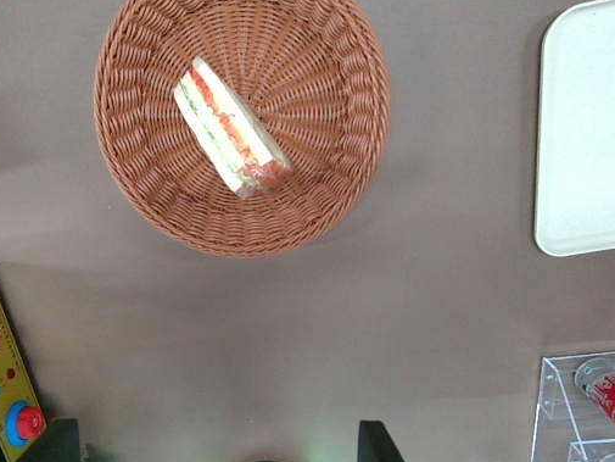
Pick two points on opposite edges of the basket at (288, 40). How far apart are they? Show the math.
True size: about 28.9 cm
Edge pixels: (95, 117), (387, 117)
Apparent size = 387 - 95 = 292 px
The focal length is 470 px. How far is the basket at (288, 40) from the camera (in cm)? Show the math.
Distance = focal length * true size / apparent size = 470 * 28.9 / 292 = 46.5 cm
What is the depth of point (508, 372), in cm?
63.3
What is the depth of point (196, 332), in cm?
62.8
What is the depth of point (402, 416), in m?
0.669
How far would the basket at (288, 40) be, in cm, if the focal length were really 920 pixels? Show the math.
Distance = focal length * true size / apparent size = 920 * 28.9 / 292 = 91.1 cm
